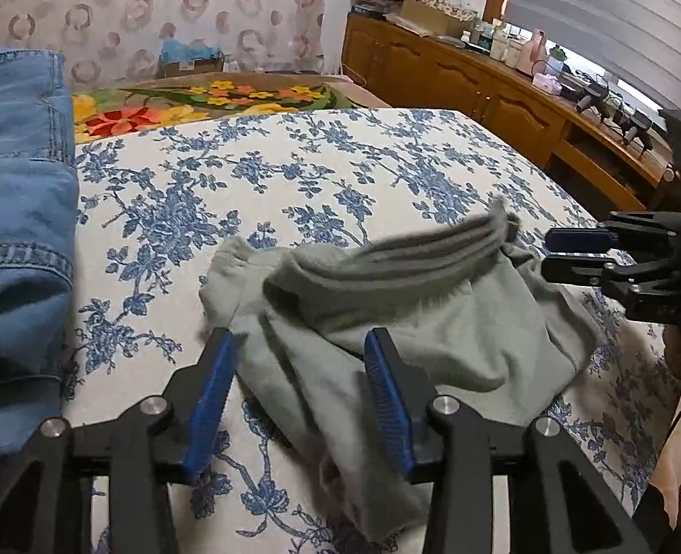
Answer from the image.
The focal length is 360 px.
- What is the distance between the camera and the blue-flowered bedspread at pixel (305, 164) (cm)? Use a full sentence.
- From where the picture was taken, the blue-flowered bedspread at pixel (305, 164) is about 28.5 cm away.
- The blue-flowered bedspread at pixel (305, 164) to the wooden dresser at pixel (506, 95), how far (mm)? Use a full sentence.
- The straight-line distance between the blue-flowered bedspread at pixel (305, 164) and the wooden dresser at pixel (506, 95) is 1305 mm.
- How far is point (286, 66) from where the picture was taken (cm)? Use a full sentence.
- In camera coordinates, point (286, 66) has a depth of 181.3 cm.
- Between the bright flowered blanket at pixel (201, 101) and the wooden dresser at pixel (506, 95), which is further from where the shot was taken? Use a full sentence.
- Of the pair the wooden dresser at pixel (506, 95) and the bright flowered blanket at pixel (201, 101), the one farther out is the wooden dresser.
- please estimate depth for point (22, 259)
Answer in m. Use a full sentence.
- Along the camera's viewing axis, point (22, 259) is 0.091 m out.
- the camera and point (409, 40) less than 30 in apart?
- no
